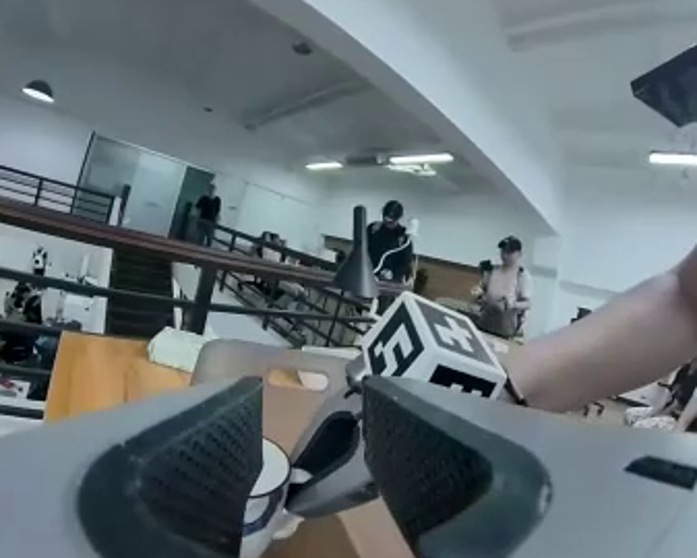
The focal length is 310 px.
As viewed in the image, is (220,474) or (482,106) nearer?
(220,474)

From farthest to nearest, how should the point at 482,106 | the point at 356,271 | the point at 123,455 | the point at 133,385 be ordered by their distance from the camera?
1. the point at 482,106
2. the point at 356,271
3. the point at 133,385
4. the point at 123,455

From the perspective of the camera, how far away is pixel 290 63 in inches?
133.01

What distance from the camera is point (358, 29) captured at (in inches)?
48.54

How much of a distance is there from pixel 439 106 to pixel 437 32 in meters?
0.564

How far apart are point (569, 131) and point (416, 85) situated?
319.5cm

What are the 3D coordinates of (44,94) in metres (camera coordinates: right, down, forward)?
(-4.664, -2.701, 2.904)

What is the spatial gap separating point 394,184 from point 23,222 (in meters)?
5.775

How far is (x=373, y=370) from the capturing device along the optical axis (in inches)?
8.85

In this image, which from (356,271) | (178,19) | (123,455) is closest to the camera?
(123,455)

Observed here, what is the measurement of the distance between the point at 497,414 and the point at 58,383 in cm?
66.9

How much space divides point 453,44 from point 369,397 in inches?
100.41

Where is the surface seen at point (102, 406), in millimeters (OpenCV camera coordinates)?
(-413, 239, 436)

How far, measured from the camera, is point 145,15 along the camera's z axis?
2442 mm

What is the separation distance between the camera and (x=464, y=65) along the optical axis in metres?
1.944

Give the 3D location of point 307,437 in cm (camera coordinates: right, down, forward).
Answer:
(-3.5, 14.5, 27.4)

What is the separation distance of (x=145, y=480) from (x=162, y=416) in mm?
19

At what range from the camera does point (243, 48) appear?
3.114 m

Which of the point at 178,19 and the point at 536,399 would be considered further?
the point at 178,19

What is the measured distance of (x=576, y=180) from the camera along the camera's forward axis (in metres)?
3.967

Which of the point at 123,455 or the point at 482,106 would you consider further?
the point at 482,106

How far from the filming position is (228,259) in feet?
3.911

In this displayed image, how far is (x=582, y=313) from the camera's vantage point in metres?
3.545
